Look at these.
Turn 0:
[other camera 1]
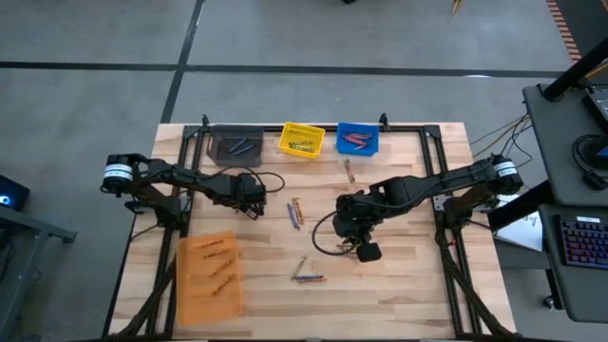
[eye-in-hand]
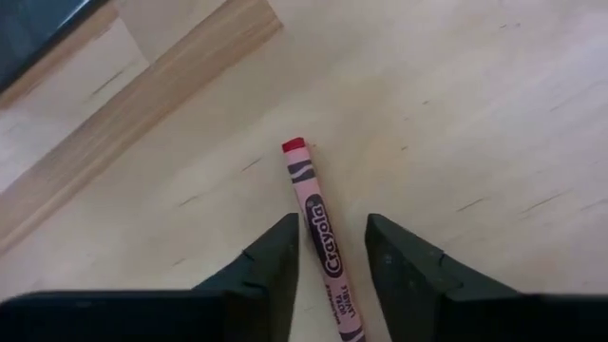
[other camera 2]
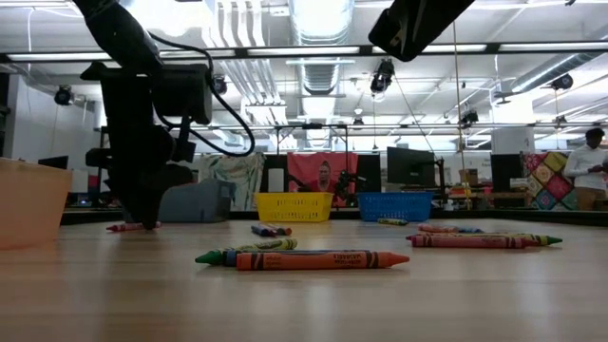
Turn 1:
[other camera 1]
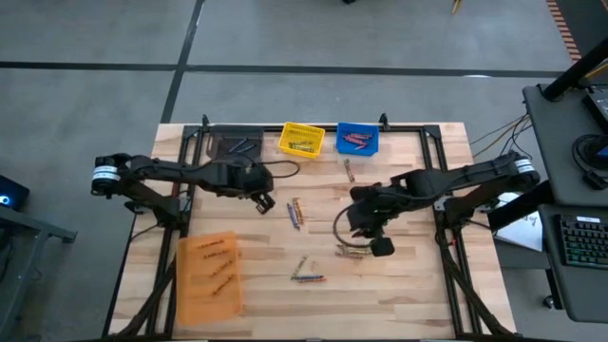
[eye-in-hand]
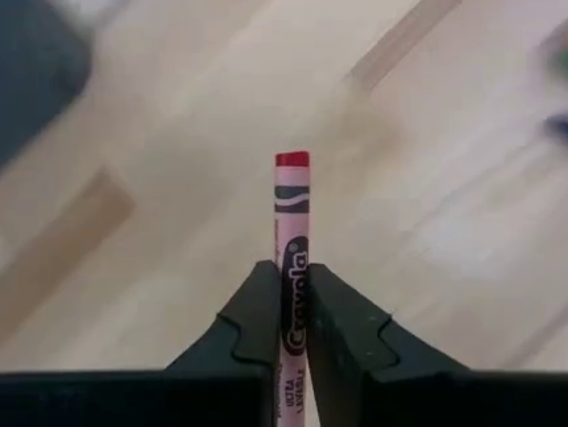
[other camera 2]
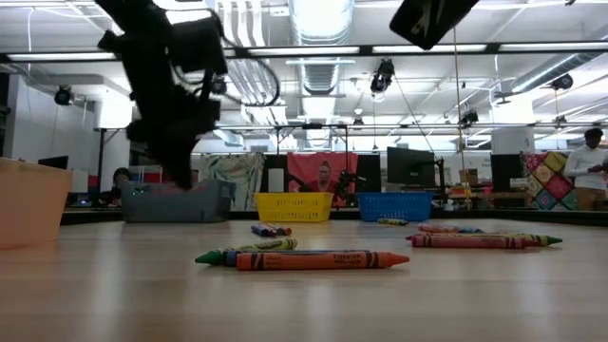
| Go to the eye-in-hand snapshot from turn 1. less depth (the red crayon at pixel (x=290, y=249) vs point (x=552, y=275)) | the red crayon at pixel (x=290, y=249) |
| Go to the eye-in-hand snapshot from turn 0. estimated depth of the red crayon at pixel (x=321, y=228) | 104 mm |
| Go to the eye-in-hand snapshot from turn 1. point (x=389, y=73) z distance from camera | 170 mm |
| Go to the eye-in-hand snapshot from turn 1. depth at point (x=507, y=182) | 165 mm |
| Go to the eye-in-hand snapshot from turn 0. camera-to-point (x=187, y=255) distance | 123 mm |
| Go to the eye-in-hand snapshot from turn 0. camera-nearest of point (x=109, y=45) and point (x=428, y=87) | point (x=428, y=87) |
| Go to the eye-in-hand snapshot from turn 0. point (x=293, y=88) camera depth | 110 mm |
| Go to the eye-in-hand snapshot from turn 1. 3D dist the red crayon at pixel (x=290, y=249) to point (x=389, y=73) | 102 mm |
